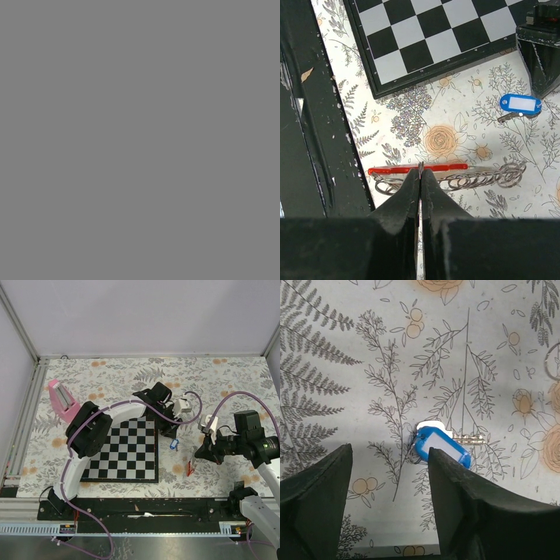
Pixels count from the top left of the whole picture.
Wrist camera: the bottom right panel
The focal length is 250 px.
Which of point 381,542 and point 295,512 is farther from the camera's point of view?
point 381,542

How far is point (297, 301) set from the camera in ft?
0.444

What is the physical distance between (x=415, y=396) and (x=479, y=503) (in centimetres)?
10.6

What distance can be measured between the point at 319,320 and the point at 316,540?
11.8 centimetres

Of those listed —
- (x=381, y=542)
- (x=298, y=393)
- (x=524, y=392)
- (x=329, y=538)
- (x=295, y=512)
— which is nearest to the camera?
(x=295, y=512)

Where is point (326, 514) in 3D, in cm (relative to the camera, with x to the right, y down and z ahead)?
(-3.5, 3.5, 8.8)

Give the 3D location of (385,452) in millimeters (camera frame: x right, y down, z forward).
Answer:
(-23, 22, 162)

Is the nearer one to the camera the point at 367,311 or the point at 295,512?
the point at 295,512

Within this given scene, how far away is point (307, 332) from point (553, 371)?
180 mm

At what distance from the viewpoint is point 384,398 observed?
0.520 ft

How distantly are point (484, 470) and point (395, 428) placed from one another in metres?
0.076

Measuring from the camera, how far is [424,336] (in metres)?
0.165

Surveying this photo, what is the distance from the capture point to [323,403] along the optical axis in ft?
0.477

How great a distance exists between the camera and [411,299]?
6.27 inches

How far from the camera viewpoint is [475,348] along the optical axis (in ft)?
0.586

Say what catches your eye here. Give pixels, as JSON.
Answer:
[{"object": "blue-tagged key", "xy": [441, 446]}]

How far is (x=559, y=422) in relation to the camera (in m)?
0.212

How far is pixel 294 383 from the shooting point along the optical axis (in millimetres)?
138
